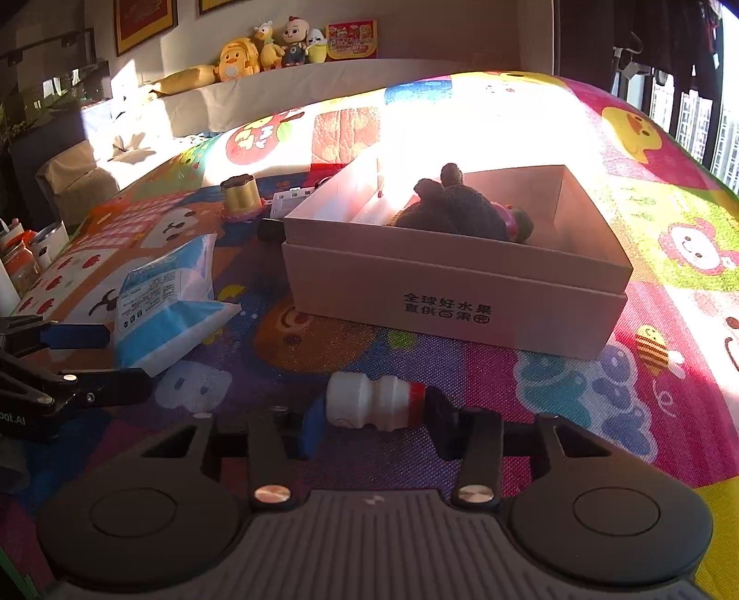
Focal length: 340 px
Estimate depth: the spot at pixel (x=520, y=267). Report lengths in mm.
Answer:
Depth: 162 mm.
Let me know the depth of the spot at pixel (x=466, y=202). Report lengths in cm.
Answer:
19.9 cm from the camera.
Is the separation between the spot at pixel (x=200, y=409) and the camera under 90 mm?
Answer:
no
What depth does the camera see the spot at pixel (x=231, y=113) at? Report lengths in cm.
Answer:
145.9 cm.
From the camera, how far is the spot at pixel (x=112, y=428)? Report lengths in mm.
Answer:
Around 155 mm.
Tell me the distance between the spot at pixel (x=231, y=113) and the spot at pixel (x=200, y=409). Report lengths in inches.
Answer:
70.8 in or so.
